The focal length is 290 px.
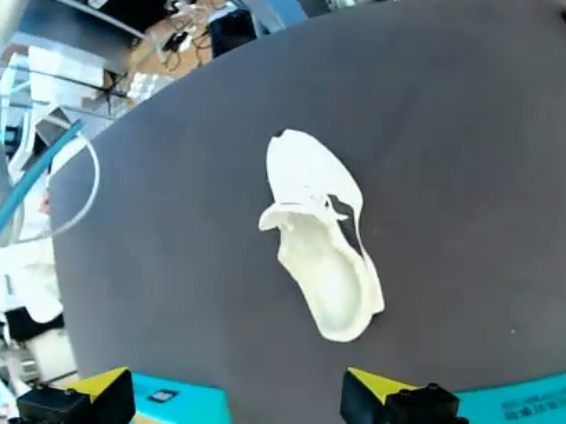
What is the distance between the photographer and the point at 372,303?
36.8 cm

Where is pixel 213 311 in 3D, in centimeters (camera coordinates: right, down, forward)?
(-12.3, 17.8, 49.3)

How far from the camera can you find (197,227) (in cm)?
51.6

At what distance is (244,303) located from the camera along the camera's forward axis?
0.469 metres

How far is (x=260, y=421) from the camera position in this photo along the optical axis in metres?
0.441

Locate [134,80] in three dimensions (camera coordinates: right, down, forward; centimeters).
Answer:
(-80.7, -80.3, 142.4)

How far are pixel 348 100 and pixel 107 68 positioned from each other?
2.031 meters

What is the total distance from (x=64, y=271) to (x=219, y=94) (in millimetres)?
735

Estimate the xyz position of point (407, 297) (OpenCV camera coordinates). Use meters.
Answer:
(0.178, 0.111, 0.371)

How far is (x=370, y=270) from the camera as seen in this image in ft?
1.264

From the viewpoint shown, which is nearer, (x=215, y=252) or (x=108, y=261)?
(x=215, y=252)

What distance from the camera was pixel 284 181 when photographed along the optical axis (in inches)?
14.65

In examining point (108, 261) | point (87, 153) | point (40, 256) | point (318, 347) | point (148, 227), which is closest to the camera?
point (318, 347)

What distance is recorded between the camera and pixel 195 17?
1555mm

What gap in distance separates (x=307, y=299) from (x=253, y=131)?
0.946 ft

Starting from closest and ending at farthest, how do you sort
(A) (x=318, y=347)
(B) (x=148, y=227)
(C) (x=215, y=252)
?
1. (A) (x=318, y=347)
2. (C) (x=215, y=252)
3. (B) (x=148, y=227)

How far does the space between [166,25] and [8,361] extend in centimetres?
284.8

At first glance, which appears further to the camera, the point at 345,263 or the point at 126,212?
the point at 126,212

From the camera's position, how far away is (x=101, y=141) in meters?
0.659

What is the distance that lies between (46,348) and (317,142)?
2.580 m

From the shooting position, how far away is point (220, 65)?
0.516 m

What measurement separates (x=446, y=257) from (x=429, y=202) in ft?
0.254
